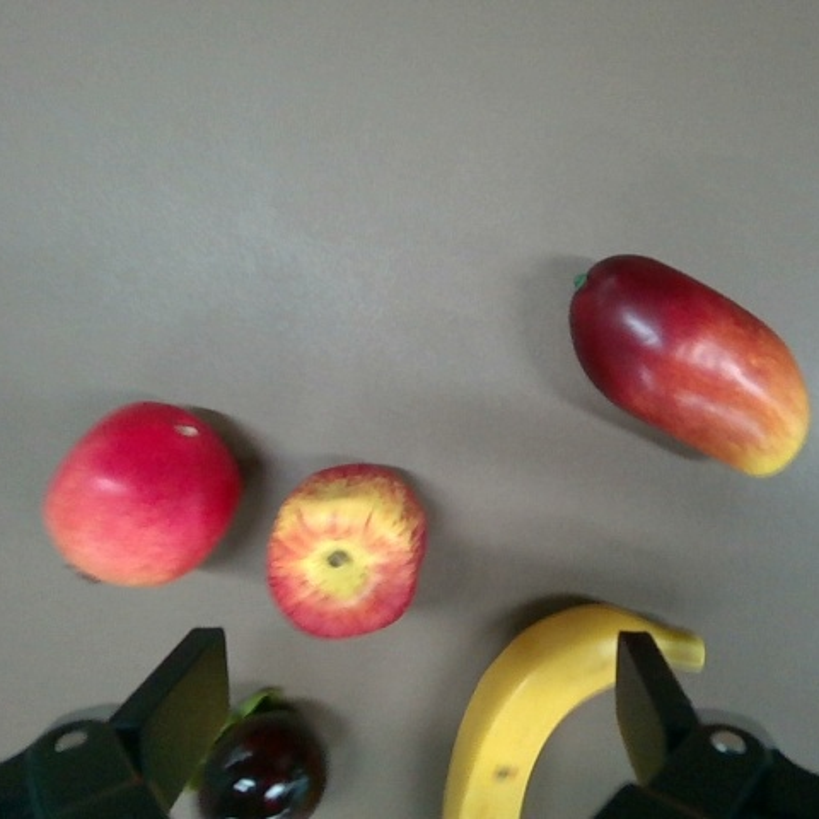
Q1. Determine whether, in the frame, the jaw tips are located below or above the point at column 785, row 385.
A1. Below

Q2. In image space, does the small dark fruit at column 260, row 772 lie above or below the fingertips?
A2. Below

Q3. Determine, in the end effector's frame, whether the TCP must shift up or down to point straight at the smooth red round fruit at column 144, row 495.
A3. Up

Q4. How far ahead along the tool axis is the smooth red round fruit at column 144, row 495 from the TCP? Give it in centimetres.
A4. 10.1 centimetres

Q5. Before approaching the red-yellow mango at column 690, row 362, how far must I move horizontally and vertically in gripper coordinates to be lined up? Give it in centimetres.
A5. Right by 10.2 centimetres, up by 7.5 centimetres

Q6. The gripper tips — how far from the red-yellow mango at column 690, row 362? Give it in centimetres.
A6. 16.9 centimetres

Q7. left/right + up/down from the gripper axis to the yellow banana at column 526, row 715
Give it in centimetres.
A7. Right by 3.9 centimetres, down by 8.6 centimetres

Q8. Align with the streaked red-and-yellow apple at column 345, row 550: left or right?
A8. Left

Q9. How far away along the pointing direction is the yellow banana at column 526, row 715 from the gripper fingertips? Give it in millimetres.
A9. 130 millimetres

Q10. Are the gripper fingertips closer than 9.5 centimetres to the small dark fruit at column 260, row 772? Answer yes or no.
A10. No

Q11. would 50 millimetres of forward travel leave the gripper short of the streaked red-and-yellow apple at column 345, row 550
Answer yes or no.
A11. Yes

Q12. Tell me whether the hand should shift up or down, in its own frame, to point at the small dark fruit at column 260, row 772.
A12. Down

